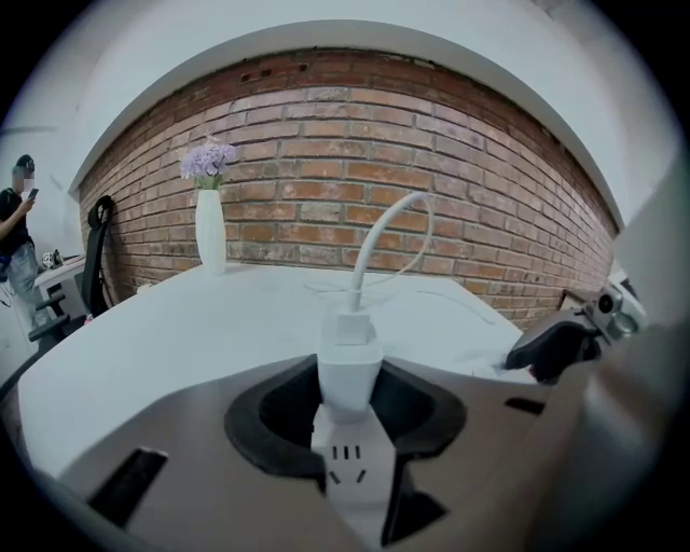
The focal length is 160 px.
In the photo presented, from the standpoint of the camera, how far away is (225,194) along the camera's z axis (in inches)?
16.02

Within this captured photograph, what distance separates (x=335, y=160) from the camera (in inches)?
14.95

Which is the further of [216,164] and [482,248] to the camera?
[482,248]

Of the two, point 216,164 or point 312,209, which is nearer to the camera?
point 216,164

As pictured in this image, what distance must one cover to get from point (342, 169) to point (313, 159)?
85 mm

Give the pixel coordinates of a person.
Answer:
(17, 215)

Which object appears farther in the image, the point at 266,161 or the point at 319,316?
the point at 266,161

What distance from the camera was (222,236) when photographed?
350 millimetres

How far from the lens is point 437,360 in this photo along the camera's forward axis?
0.172 meters

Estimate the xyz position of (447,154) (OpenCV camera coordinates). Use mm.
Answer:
(299, -352, 360)

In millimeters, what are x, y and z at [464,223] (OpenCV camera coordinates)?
(369, -162, 425)

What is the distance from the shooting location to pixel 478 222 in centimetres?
42.1

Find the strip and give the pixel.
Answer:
[355, 474]

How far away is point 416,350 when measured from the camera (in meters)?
0.188

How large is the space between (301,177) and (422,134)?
0.363 meters

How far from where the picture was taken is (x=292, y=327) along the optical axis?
22.2 cm

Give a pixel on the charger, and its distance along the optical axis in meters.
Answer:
(350,367), 0.077 meters

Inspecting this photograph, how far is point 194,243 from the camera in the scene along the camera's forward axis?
456 millimetres

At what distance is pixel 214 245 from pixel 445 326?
1.710ft

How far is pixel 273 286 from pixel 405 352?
0.954ft
